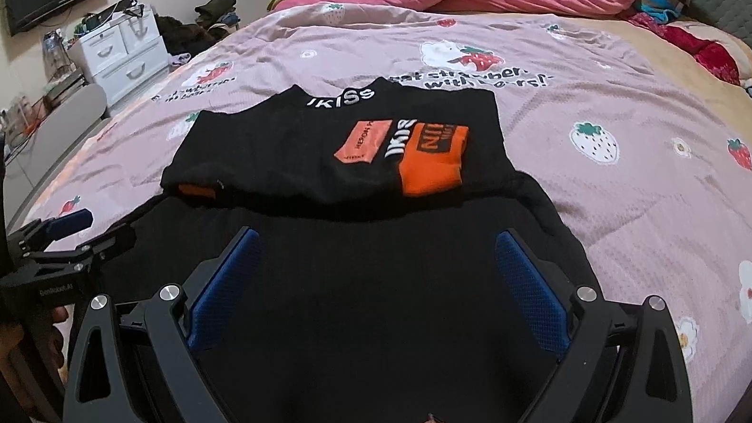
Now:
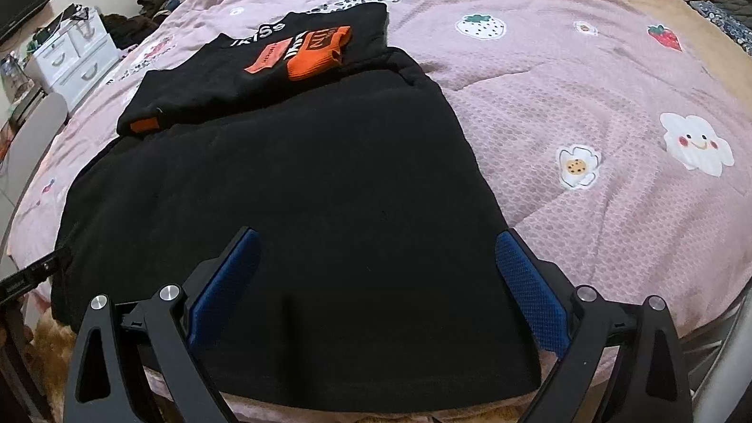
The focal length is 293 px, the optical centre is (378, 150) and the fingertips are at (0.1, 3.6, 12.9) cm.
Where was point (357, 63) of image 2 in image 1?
[481, 187]
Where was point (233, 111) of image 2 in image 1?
[320, 215]
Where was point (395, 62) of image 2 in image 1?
[528, 195]
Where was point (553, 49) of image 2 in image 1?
[661, 182]
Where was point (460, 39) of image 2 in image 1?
[579, 161]
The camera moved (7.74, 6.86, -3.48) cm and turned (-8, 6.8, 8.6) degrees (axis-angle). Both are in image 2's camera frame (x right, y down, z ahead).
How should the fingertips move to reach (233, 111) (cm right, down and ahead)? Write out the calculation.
Same point in image 1: (320, 215)
Lens distortion: too large to triangulate
Depth ≈ 26.2 cm
Right of the camera ≈ -14.3 cm
Down from the camera ≈ -3.9 cm
Offset = (right, down, depth) − fingertips = (-14.3, -3.9, 26.2) − (0.1, 3.6, 12.9) = (-14.4, -7.5, 13.3) cm
Between the fingers? no
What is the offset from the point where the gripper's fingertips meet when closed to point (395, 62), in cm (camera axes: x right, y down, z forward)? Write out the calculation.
Same point in image 1: (528, 195)
Lens distortion: too large to triangulate
Depth ≈ 25.3 cm
Right of the camera ≈ 1.6 cm
Down from the camera ≈ -7.8 cm
Offset = (right, down, depth) − fingertips = (1.6, -7.8, 25.3) − (0.1, 3.6, 12.9) = (1.5, -11.4, 12.4) cm
Between the fingers? no
